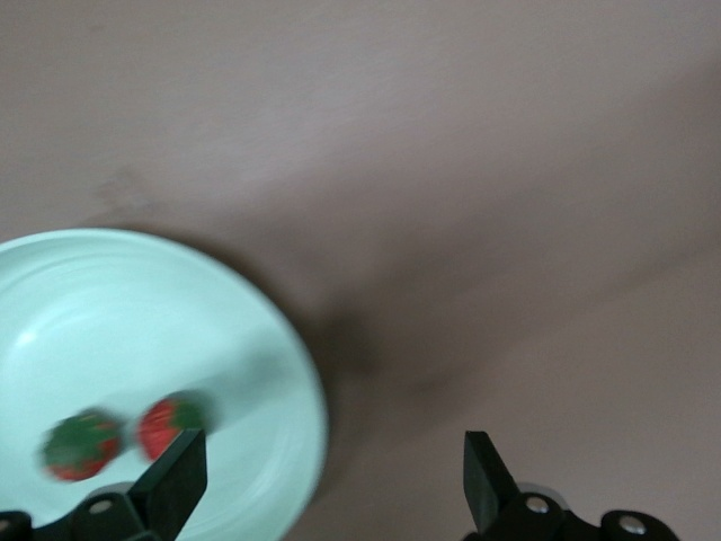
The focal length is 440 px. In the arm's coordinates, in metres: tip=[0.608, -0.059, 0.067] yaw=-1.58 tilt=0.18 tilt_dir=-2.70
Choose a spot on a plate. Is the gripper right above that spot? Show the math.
Plate: pixel (270, 338)
Going straight down, the gripper lands at: (334, 357)
Error right in the image: about -0.030 m
Error up in the image: about 0.018 m
Image right, in the arm's axes = (cos(yaw), sin(yaw)) = (cos(-1.58), sin(-1.58)) = (-0.009, -1.000)
Image up, in the arm's axes = (-sin(yaw), cos(yaw)) = (1.000, -0.009)
Move = error right * image right + error up * image up = -0.030 * (-0.009, -1.000) + 0.018 * (1.000, -0.009) = (0.018, 0.030) m
Target = tip + move = (0.608, -0.059) + (0.018, 0.030) = (0.626, -0.029) m
Distance to move = sqrt(0.018^2 + 0.030^2) = 0.035 m
Lined up (within 0.02 m)? 0.035 >= 0.02, so no
